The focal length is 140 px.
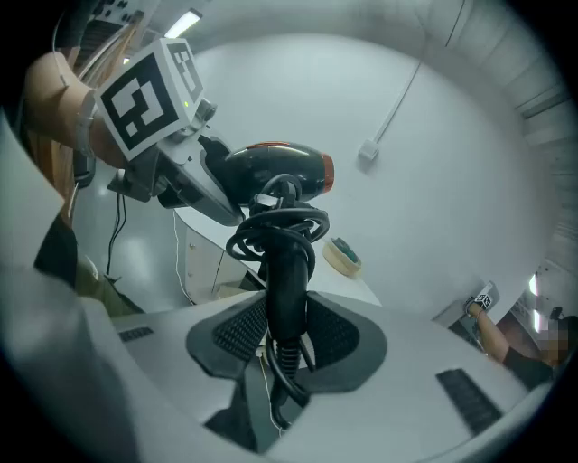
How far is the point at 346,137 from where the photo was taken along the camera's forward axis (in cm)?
67.3

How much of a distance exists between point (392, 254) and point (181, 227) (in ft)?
4.433

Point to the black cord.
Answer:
(276, 227)

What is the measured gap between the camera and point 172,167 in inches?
3.50

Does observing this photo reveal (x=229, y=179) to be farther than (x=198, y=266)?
No

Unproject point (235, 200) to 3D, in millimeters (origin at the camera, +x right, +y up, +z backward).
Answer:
(-60, 32, -144)

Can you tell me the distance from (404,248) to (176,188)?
0.958 m

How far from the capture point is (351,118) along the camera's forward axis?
2.075 feet

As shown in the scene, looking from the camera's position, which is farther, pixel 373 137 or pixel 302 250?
pixel 373 137

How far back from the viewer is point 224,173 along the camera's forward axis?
0.446 ft

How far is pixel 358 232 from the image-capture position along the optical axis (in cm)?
75.6

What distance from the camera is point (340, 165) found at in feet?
2.386

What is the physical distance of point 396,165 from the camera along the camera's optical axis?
1.944 feet

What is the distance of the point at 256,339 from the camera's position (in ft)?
0.265

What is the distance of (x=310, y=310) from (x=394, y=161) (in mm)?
862

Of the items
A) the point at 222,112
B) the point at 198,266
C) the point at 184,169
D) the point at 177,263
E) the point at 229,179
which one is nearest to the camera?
the point at 184,169

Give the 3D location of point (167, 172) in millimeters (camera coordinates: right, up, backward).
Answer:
(-107, 50, -91)

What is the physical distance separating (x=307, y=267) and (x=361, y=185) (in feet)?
2.505
